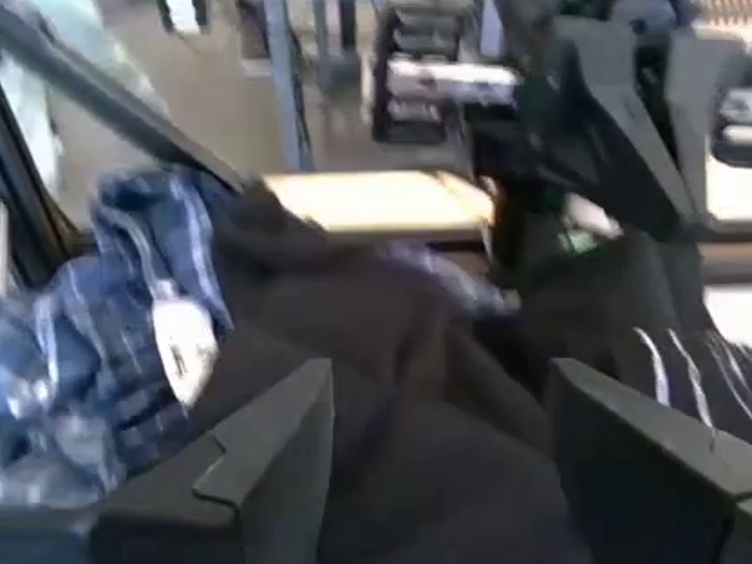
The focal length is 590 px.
[request] Range to the black garment near (452, 543)?
(1) 26.2 centimetres
(2) 18.3 centimetres
[reply] 2
[request] If you want to line up with the black garment near (452, 543), is it a left or a right move?
(1) right
(2) left
[reply] 1
[request] Find how much the black garment near (452, 543) is above or below the end effector axis, per the wrist camera.
(1) 8.2 centimetres down
(2) 8.2 centimetres up
[reply] 1
